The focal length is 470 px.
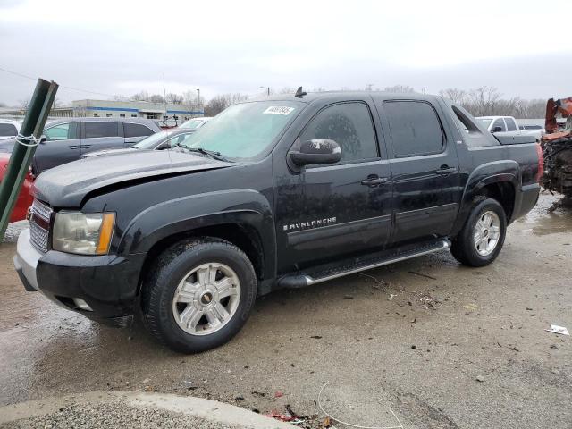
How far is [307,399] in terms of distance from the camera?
2803 mm

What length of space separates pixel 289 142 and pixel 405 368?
1857 millimetres

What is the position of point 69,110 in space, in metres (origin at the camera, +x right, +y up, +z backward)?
(-33.94, 16.31, -73.50)

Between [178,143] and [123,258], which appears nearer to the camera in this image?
[123,258]

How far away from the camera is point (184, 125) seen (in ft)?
44.6

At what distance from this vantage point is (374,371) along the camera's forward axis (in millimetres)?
3129

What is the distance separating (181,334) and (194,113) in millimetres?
59753

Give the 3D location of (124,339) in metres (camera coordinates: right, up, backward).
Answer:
(-1.24, -0.96, -3.60)

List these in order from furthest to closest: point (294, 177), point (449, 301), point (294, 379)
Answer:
point (449, 301) > point (294, 177) > point (294, 379)

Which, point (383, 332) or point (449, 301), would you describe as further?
point (449, 301)

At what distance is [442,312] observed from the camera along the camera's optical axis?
4.14m

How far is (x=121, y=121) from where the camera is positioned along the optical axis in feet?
39.2

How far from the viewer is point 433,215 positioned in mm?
4555

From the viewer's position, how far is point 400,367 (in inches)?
125

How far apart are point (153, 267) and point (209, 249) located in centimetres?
39

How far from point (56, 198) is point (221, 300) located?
133 cm

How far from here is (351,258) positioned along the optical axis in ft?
13.6

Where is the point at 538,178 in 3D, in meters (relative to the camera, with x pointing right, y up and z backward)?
(3.06, 0.44, -5.68)

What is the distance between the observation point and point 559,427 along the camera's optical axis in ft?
8.45

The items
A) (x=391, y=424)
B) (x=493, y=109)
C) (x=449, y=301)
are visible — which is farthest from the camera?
(x=493, y=109)

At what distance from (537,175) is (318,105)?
129 inches

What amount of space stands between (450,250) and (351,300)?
1.64 meters

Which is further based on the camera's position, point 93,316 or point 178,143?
point 178,143
